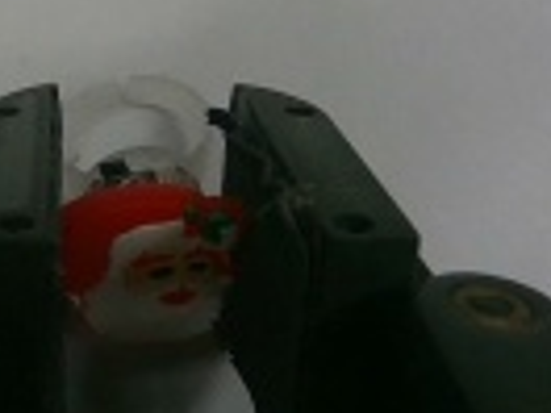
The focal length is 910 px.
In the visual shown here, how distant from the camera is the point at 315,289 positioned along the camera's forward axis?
0.250 feet

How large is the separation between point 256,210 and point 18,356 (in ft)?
0.088

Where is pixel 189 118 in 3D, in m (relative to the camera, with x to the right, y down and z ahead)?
(-0.009, -0.010, 0.100)

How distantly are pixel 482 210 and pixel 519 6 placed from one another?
0.032 meters

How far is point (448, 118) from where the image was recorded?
130 mm

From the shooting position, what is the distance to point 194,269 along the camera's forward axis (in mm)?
90

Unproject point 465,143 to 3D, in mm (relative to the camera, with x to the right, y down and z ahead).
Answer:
(24, -9, 129)

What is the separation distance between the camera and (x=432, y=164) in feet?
0.417

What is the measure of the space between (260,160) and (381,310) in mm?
19

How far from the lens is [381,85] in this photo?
13.0 cm

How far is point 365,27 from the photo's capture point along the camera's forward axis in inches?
5.19

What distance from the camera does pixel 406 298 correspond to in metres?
0.078

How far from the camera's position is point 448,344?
7.1cm

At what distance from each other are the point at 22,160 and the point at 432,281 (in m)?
0.037

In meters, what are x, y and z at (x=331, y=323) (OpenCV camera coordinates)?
(0.004, 0.009, 0.077)

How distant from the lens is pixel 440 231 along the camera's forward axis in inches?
4.90

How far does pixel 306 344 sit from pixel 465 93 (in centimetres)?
6.4
